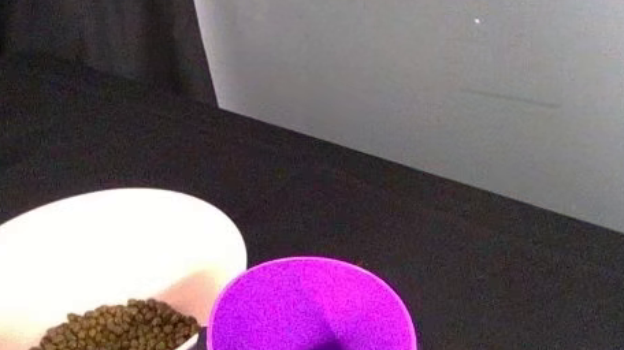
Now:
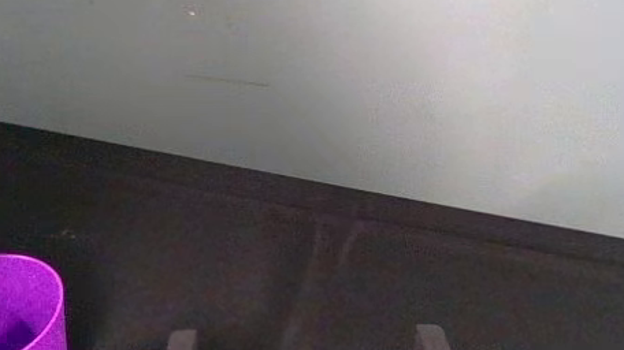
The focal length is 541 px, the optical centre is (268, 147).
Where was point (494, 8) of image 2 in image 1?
out of view
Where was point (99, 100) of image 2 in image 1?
[359, 107]
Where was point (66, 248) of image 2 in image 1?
hidden
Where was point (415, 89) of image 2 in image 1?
out of view
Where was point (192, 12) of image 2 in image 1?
[478, 20]
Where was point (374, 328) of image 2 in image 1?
out of view
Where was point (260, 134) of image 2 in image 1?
[542, 162]
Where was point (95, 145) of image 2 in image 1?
[381, 163]
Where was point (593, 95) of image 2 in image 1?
out of view
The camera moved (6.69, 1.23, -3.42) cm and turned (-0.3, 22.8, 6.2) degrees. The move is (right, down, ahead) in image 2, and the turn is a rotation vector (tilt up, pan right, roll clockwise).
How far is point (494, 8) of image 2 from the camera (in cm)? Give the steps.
In image 1: out of view, so can't triangulate
Depth ≈ 60.3 cm
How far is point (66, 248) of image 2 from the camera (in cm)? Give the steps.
In image 1: hidden, so can't triangulate
Depth ≈ 35.2 cm
